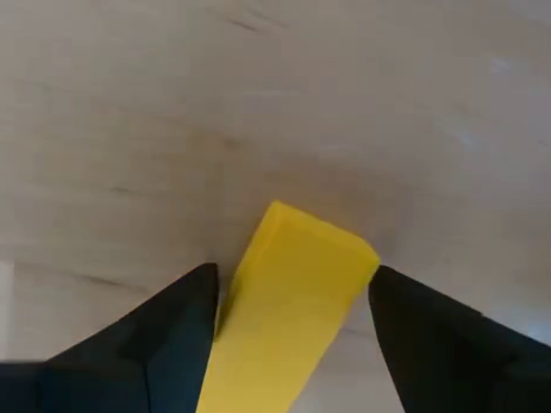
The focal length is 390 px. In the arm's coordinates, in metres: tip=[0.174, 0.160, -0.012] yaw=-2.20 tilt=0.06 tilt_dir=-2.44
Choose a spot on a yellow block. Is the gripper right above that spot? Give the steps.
Yellow block: pixel (292, 310)
Going straight down, the gripper lands at: (297, 276)
Offset right in the image: about -0.003 m
Offset up in the image: about -0.001 m
Image right, in the arm's axes = (cos(yaw), sin(yaw)) = (cos(-2.20), sin(-2.20)) = (-0.589, -0.808)
Image up, in the arm's axes = (-sin(yaw), cos(yaw)) = (0.808, -0.589)
Move = offset right * image right + offset up * image up = -0.003 * (-0.589, -0.808) + (-0.001) * (0.808, -0.589) = (0.001, 0.003) m
New position = tip + move = (0.174, 0.160) + (0.001, 0.003) = (0.175, 0.163) m
Distance to move = sqrt(0.001^2 + 0.003^2) = 0.003 m
Lined up (within 0.02 m)? 0.003 < 0.02, so yes
